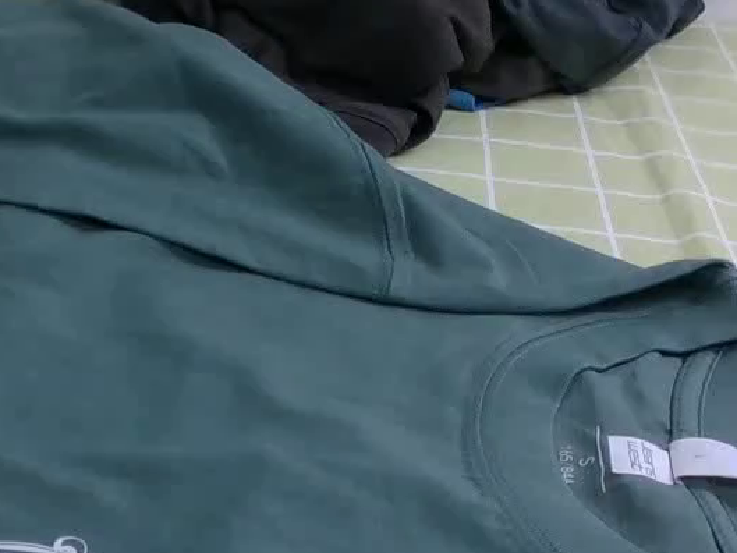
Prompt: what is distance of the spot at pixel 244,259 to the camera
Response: 46.2 cm.

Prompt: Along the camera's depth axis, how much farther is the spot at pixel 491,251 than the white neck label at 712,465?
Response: 9.5 cm.

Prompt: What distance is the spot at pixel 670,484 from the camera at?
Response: 37.1 cm.

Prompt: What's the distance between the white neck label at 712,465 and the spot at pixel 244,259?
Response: 18.3 cm.

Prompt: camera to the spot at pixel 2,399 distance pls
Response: 37.9 cm.

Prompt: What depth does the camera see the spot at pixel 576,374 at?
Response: 41.9 cm.

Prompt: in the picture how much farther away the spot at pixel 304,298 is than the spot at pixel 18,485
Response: 10.1 cm.

